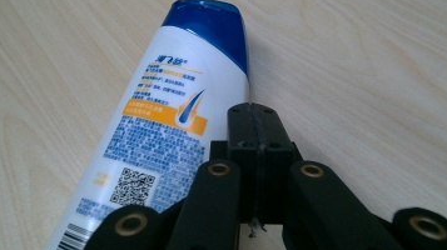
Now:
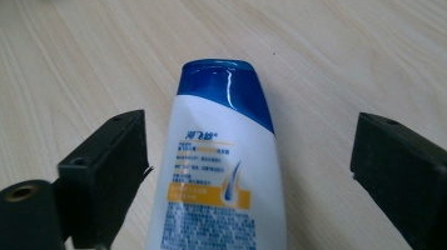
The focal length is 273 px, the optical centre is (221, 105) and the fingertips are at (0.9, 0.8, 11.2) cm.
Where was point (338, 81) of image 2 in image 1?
[270, 27]
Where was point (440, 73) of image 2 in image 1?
[361, 12]
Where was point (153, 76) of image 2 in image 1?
[95, 40]
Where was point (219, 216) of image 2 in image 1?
[169, 135]
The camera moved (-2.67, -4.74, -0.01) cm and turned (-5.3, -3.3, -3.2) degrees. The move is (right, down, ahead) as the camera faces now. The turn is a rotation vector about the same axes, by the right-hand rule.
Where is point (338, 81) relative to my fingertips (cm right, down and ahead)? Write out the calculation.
Same point in image 1: (270, 27)
Lens distortion: small
Corrected for the turn = (270, 27) rotated by (5.3, 3.3, 3.2) degrees = (293, 1)
Disparity in y = 1 - 81 = -80 px
Pixels from centre = 1 - 105 = -104 px
Depth = (focal length × move down - pixels from centre × move ahead) / disparity = (273 × (-4.74) - (-104) × (-0.01)) / (-80) = (-1294.02 - 1.04) / (-80) = -1295.06 / (-80) = 16.2 cm
Right of the camera = (x - centre x) × depth / focal length = (338 - 221) × 16.2 / 273 = 6.9 cm
Down from the camera = (y - centre y) × depth / focal length = (81 - 105) × 16.2 / 273 = -1.4 cm
From the fingertips = (right, down, depth) - fingertips = (6.9, -1.4, 16.2) - (0.9, 0.8, 11.2) = (6.0, -2.2, 5.0) cm
Between the fingers? no
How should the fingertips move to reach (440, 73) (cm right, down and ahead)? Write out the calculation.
Same point in image 1: (361, 12)
Lens distortion: small
Corrected for the turn = (361, 12) rotated by (5.3, 3.3, 3.2) degrees = (393, -12)
Disparity in y = -12 - 73 = -85 px
Pixels from centre = -12 - 105 = -117 px
Depth = (focal length × move down - pixels from centre × move ahead) / disparity = (273 × (-4.74) - (-117) × (-0.01)) / (-85) = (-1294.02 - 1.17) / (-85) = -1295.19 / (-85) = 15.2 cm
Right of the camera = (x - centre x) × depth / focal length = (440 - 221) × 15.2 / 273 = 12.2 cm
Down from the camera = (y - centre y) × depth / focal length = (73 - 105) × 15.2 / 273 = -1.8 cm
From the fingertips = (right, down, depth) - fingertips = (12.2, -1.8, 15.2) - (0.9, 0.8, 11.2) = (11.3, -2.6, 4.0) cm
Between the fingers? no
